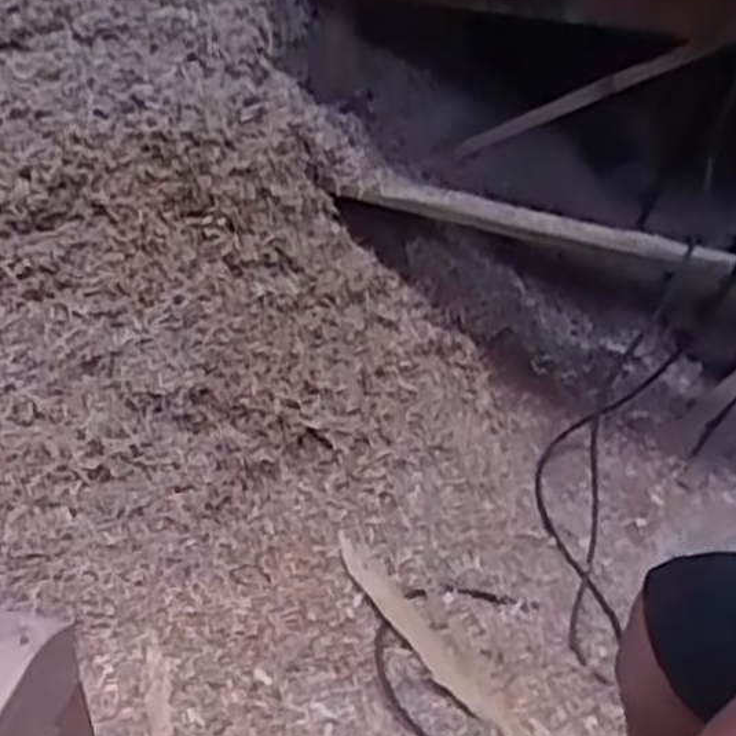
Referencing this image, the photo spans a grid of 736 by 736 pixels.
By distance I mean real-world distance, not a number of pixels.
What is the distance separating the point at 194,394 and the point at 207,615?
266mm

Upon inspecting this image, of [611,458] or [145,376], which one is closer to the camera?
[145,376]

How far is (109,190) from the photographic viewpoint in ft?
3.72

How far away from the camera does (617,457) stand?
143.0cm

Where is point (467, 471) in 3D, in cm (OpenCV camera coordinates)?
(13.7, 14.6, 137.0)

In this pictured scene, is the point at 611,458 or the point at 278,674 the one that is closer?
the point at 278,674

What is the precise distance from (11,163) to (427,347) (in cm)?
62.2

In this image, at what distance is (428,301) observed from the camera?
144.2 centimetres

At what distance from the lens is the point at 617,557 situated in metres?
1.33

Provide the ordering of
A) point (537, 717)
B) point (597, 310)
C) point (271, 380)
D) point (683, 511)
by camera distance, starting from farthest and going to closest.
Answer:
point (597, 310), point (683, 511), point (271, 380), point (537, 717)

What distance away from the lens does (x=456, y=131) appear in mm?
1423

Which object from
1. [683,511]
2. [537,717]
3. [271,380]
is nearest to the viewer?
[537,717]

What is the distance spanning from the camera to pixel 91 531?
3.633 ft

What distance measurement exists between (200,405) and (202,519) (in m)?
0.14

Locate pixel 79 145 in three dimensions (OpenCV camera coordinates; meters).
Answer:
(-0.337, -0.259, 1.118)

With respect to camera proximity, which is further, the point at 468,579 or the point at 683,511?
the point at 683,511

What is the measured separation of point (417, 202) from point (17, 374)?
0.58m

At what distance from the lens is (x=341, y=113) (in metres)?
1.35

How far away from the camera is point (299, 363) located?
49.33 inches

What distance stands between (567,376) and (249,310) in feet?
1.72

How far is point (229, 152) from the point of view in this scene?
3.904 feet

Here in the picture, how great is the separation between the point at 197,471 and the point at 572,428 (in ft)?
1.93

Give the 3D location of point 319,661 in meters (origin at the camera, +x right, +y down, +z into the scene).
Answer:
(-0.056, 0.341, 1.105)
